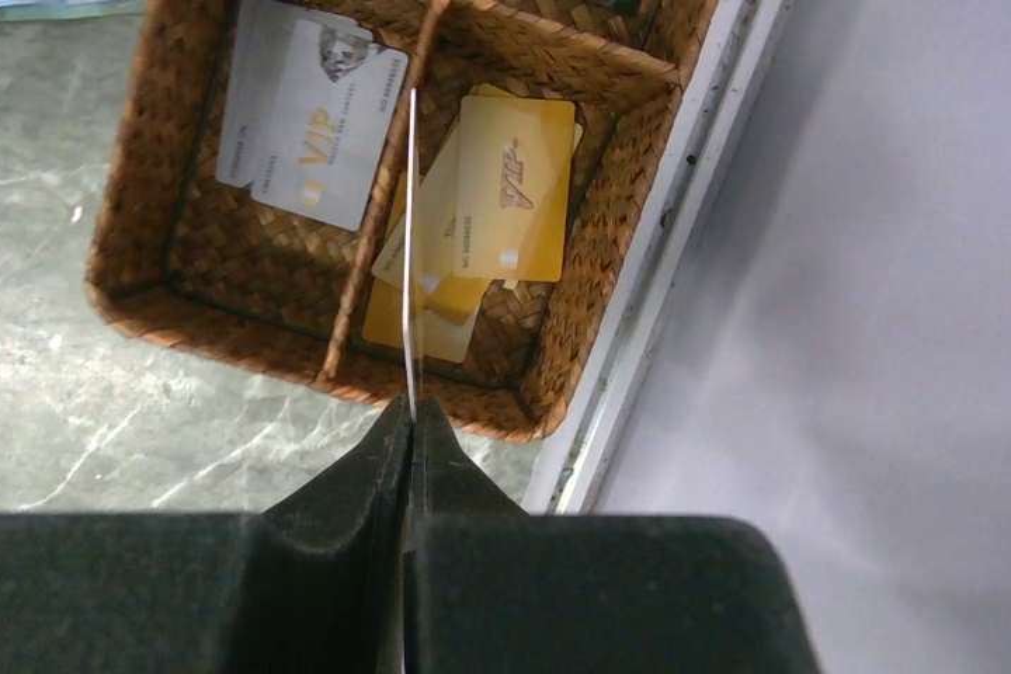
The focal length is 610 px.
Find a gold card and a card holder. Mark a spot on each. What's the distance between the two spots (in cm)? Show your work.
Gold card: pixel (513, 129), depth ~ 28.9 cm
Card holder: pixel (228, 280), depth ~ 30.2 cm
Gap across the image ~ 15.6 cm
Depth gap = 30.2 - 28.9 = 1.3 cm
Straight-line distance = sqrt(gap across the image**2 + depth gap**2) = sqrt(15.6**2 + 1.3**2) = 15.7 cm
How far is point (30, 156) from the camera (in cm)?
29.0
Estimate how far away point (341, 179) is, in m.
0.292
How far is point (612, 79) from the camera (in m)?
0.246
